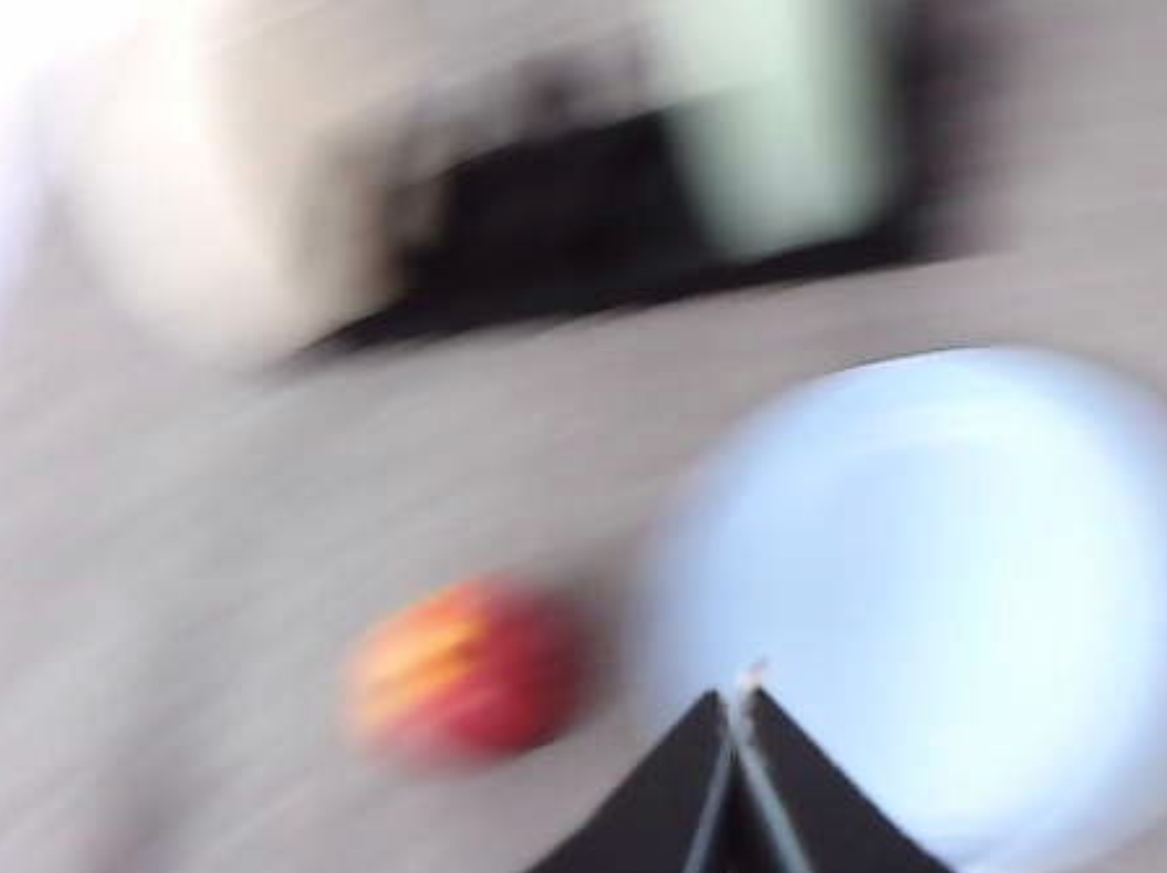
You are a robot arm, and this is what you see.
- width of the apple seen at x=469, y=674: 70 mm
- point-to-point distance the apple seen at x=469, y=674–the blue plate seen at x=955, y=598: 187 mm
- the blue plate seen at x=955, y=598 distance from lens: 432 mm
